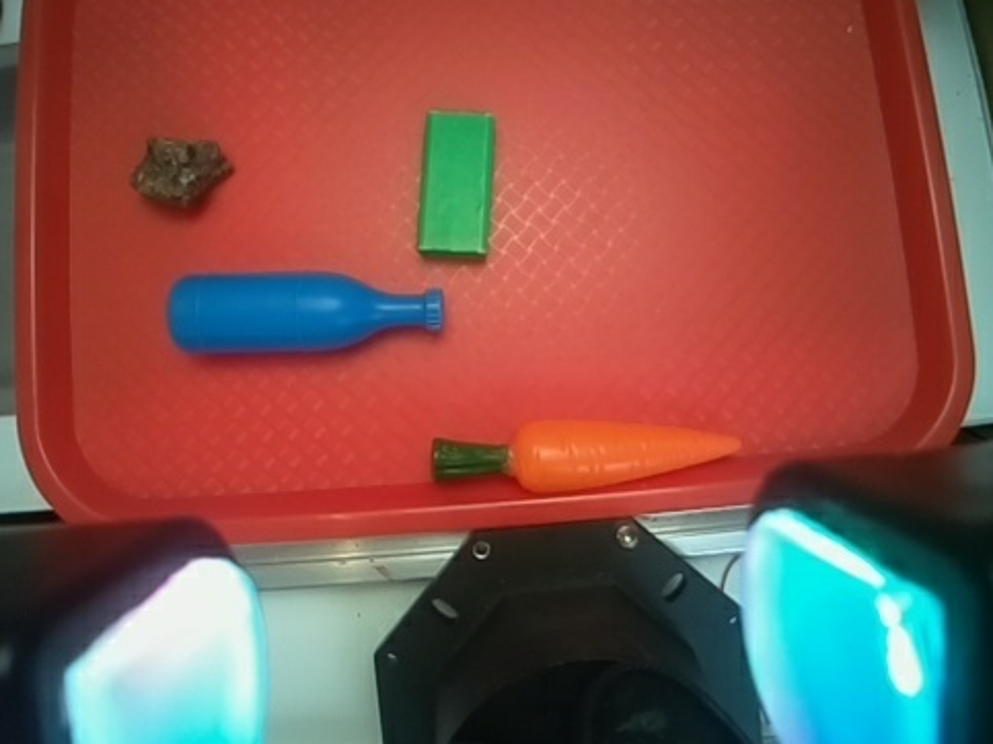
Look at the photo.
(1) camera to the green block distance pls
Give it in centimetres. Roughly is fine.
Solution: 28
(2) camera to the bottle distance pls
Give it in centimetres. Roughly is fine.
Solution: 26
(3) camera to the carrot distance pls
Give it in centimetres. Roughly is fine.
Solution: 27
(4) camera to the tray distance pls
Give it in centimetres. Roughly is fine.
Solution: 30
